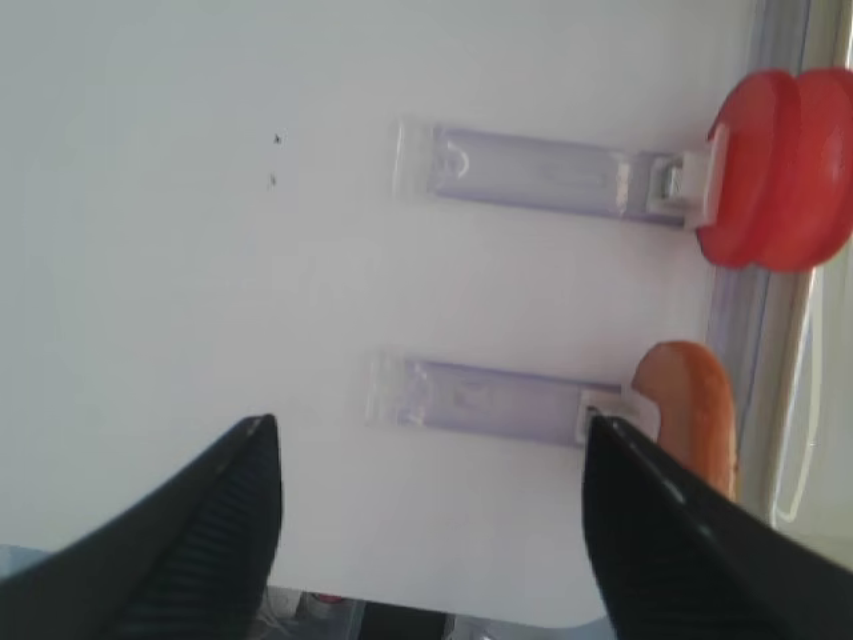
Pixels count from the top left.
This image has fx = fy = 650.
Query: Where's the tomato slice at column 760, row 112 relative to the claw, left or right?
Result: right
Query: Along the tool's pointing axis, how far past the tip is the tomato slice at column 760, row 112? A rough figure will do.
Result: 161 millimeters
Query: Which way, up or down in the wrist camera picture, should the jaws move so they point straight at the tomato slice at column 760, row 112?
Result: up
